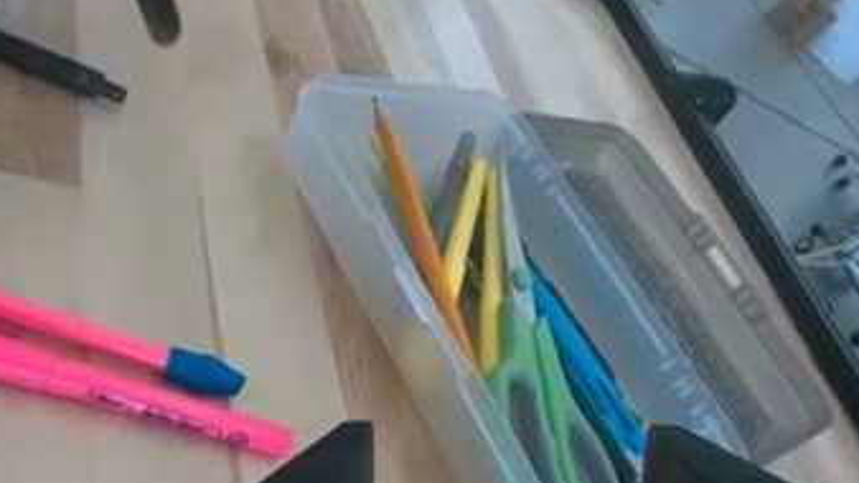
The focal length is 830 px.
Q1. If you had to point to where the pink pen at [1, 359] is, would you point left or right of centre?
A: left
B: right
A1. A

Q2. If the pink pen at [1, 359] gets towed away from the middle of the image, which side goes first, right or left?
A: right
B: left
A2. B

